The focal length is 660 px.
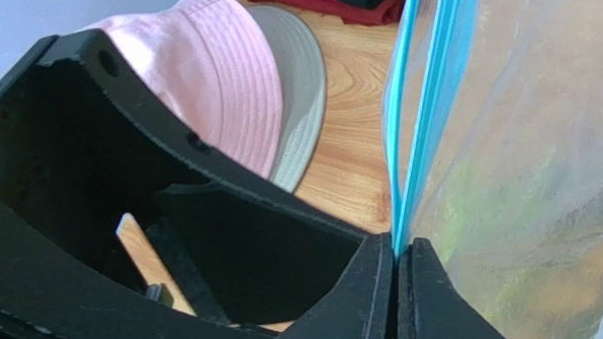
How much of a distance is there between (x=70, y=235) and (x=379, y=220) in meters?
0.393

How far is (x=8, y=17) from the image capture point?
67.8cm

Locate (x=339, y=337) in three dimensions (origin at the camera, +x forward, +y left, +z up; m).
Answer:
(0.090, -0.005, -0.023)

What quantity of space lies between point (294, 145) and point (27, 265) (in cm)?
48.2

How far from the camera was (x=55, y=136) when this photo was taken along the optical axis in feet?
0.560

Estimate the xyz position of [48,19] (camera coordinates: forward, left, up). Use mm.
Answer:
(700, 250, 151)

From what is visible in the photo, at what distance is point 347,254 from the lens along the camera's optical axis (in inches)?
7.52

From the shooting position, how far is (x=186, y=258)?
0.197 m

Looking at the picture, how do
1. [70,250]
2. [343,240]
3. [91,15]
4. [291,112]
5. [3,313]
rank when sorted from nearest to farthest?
[3,313] → [70,250] → [343,240] → [291,112] → [91,15]

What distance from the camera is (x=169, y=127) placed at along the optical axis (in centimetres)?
18.4

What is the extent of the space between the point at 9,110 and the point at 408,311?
105 mm

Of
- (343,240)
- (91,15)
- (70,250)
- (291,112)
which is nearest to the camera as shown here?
(70,250)

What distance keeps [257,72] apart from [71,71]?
41.9 cm

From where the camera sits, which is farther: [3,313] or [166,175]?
[166,175]

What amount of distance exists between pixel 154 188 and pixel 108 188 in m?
0.012

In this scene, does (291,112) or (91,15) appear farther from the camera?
(91,15)

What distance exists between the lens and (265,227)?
188mm

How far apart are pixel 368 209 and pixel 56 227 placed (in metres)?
0.403

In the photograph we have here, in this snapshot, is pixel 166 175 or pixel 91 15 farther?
pixel 91 15

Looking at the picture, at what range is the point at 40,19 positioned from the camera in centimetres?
69.6

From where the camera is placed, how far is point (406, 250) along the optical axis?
134mm

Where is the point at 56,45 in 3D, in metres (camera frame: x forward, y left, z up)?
(0.176, 0.061, 0.031)

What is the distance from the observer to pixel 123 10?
0.743 metres
